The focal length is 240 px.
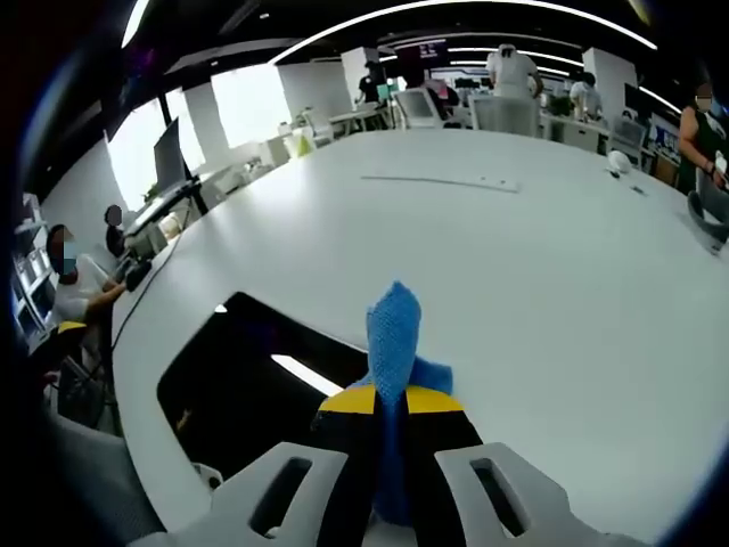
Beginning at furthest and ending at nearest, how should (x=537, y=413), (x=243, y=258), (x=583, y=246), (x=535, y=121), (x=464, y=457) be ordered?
(x=535, y=121) > (x=243, y=258) > (x=583, y=246) > (x=537, y=413) > (x=464, y=457)

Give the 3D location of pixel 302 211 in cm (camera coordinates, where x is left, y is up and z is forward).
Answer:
(12.8, 11.2, 37.1)

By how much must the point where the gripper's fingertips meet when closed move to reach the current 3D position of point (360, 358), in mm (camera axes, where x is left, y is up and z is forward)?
(24, 2, 29)

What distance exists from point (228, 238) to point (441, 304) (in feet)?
1.244

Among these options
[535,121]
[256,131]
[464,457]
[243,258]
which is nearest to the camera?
[464,457]

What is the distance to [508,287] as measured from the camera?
7.24 inches

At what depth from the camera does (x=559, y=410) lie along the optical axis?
0.102 meters

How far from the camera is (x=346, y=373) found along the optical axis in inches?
5.90

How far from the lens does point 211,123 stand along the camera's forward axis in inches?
116.18

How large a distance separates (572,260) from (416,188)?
25.2 centimetres

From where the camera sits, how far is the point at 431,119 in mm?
1709

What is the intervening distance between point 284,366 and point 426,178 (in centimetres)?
36.3

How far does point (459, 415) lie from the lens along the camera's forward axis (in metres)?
0.076

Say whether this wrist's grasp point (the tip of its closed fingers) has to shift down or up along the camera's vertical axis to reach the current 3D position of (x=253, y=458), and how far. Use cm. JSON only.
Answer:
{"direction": "down", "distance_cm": 6.1}

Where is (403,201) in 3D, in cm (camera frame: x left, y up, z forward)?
(-3.4, 11.2, 33.1)

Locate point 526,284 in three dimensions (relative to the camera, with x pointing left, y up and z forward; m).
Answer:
(-0.128, -0.004, 0.182)

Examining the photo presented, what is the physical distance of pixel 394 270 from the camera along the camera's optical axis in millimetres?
224

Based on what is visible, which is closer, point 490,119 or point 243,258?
point 243,258

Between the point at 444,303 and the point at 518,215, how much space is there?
0.581 feet

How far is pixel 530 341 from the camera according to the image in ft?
0.474

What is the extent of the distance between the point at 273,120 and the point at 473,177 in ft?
17.257

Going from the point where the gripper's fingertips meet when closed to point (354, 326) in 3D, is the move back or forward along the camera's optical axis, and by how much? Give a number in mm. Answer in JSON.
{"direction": "forward", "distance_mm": 57}

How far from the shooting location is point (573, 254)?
0.642 ft

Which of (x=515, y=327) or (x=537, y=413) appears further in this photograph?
(x=515, y=327)

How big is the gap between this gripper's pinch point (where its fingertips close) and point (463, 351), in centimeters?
5.2

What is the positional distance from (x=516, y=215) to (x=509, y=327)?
6.85 inches
